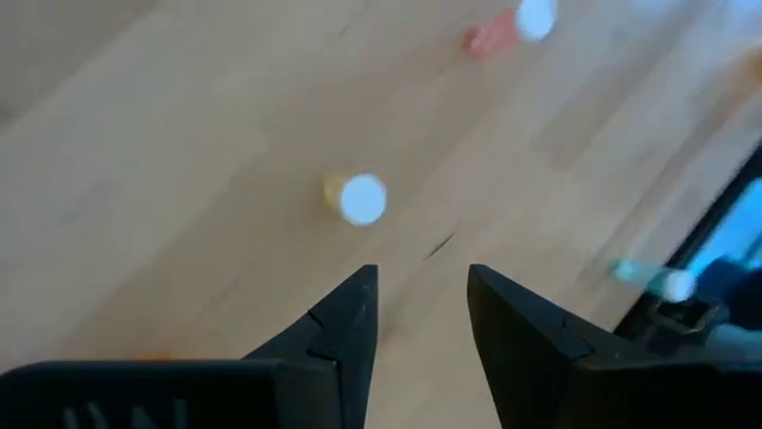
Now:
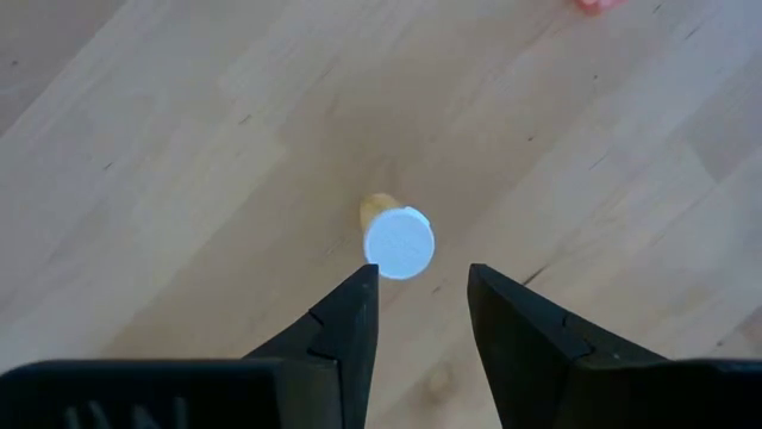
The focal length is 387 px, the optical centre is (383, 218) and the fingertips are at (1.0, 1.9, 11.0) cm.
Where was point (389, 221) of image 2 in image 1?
[357, 183]
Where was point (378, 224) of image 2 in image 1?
[349, 186]
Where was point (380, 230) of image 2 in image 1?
[351, 190]
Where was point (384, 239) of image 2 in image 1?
[354, 196]
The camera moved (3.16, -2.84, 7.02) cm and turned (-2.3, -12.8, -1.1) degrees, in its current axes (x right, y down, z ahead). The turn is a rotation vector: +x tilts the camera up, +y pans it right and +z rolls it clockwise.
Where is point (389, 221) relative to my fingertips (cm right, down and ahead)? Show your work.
In image 1: (357, 183)
Lens distortion: small
With the camera's turn undone = (357, 183) rotated by (2.3, 12.8, 1.1) degrees = (445, 167)
Shift in x = 445 - 389 = 56 px
Pixels from centre = 445 - 383 = 62 px
Depth = (focal length * move right - pixels from centre * move ahead) / shift = (387 * 3.16 - 62 * 7.02) / 56 = (1222.92 - 435.24) / 56 = 787.68 / 56 = 14.1 cm
Right of the camera = (x - centre x) * depth / focal length = (389 - 383) * 14.1 / 387 = 0.2 cm
Down from the camera = (y - centre y) * depth / focal length = (221 - 218) * 14.1 / 387 = 0.1 cm
Offset = (right, down, depth) - fingertips = (0.2, 0.1, 14.1) - (1.0, 1.9, 11.0) = (-0.8, -1.8, 3.1) cm
Between the fingers? no
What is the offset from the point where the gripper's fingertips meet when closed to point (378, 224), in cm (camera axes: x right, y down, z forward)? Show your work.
In image 1: (349, 186)
Lens distortion: small
With the camera's turn undone = (349, 186) rotated by (2.3, 12.8, 1.1) degrees = (437, 170)
Shift in x = 437 - 378 = 59 px
Pixels from centre = 437 - 383 = 54 px
Depth = (focal length * move right - pixels from centre * move ahead) / shift = (387 * 3.16 - 54 * 7.02) / 59 = (1222.92 - 379.08) / 59 = 843.84 / 59 = 14.3 cm
Right of the camera = (x - centre x) * depth / focal length = (378 - 383) * 14.3 / 387 = -0.2 cm
Down from the camera = (y - centre y) * depth / focal length = (224 - 218) * 14.3 / 387 = 0.2 cm
Offset = (right, down, depth) - fingertips = (-0.2, 0.2, 14.3) - (1.0, 1.9, 11.0) = (-1.2, -1.7, 3.3) cm
Between the fingers? no
